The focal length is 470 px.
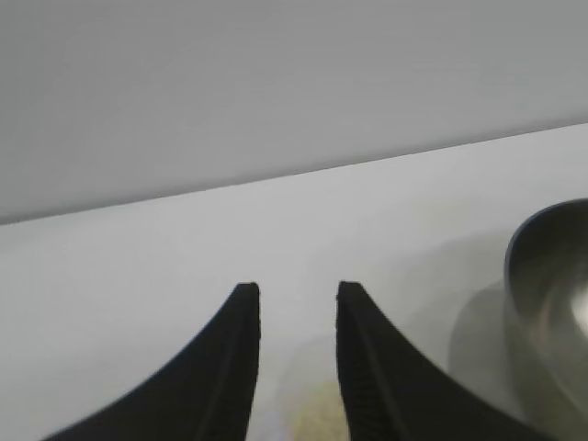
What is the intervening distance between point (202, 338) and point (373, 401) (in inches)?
1.35

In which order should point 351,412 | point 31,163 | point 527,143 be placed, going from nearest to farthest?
point 351,412 < point 31,163 < point 527,143

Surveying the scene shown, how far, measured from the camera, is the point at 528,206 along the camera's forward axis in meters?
0.439

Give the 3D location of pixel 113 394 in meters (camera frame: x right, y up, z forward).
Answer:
(-0.114, -0.115, 0.294)

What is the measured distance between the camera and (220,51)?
1.338 ft

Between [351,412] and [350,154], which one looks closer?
[351,412]

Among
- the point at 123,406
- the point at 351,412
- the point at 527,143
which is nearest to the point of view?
the point at 123,406

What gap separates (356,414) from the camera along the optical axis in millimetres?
97

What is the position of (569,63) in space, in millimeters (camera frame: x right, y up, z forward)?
(301, 162, 536)

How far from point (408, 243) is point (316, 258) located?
8.1cm

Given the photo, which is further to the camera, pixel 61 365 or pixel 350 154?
pixel 350 154

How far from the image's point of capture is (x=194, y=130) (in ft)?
1.456

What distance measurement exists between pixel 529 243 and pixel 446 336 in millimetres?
84

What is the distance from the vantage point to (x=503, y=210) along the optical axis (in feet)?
1.439

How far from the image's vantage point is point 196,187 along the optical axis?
0.478 m

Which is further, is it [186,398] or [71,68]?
[71,68]

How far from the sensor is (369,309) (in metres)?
0.103

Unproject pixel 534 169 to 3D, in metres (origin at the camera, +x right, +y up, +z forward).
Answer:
(0.242, 0.040, 0.493)

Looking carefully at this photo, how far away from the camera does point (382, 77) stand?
480 mm

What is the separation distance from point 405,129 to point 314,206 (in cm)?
15.6

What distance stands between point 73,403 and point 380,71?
38.4cm

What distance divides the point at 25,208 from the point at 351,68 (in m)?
0.327

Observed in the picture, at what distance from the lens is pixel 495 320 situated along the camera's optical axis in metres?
0.340
